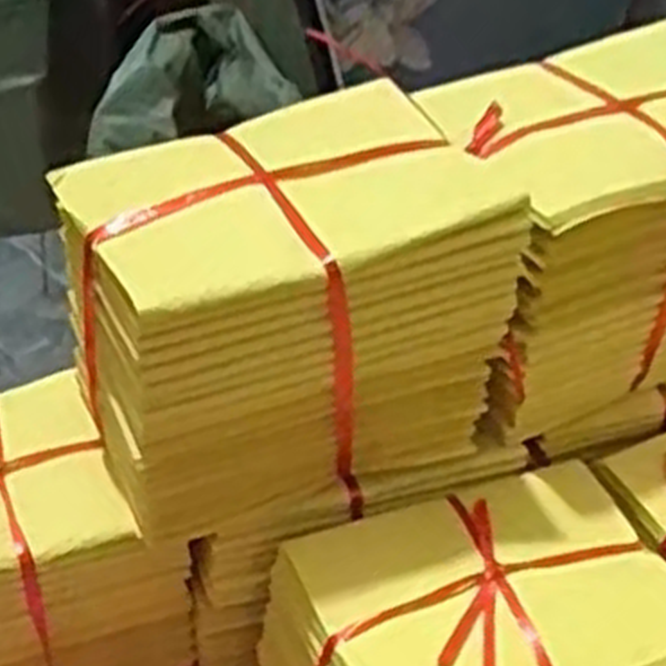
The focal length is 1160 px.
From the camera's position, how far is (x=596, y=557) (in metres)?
0.52

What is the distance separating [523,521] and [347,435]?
0.09m

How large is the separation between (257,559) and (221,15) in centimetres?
127.6

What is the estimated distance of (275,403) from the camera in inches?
18.66

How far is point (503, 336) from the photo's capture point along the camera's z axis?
50.5 cm

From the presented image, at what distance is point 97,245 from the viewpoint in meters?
0.46

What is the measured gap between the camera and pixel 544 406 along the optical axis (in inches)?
22.20

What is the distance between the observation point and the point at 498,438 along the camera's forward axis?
558mm

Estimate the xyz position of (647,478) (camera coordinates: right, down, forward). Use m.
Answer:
(0.145, 0.069, 0.560)

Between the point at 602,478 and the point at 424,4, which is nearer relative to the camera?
the point at 602,478

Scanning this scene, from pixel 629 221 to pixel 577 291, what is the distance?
0.118 feet

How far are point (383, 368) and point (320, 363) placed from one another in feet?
0.10

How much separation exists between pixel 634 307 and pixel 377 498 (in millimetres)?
142

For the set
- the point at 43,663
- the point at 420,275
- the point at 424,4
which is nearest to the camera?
the point at 420,275

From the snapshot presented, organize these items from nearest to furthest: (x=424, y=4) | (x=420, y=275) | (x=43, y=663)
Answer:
(x=420, y=275)
(x=43, y=663)
(x=424, y=4)

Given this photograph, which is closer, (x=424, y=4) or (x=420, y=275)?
(x=420, y=275)

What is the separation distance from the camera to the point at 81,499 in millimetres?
522

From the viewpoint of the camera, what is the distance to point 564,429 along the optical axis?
581 millimetres

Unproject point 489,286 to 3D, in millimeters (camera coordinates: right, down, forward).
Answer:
(61, -18, 482)

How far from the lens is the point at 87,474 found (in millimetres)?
532

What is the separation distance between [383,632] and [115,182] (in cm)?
22.2

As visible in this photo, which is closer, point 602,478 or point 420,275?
point 420,275

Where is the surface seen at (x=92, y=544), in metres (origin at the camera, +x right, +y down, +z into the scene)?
(-0.108, 0.095, 0.506)
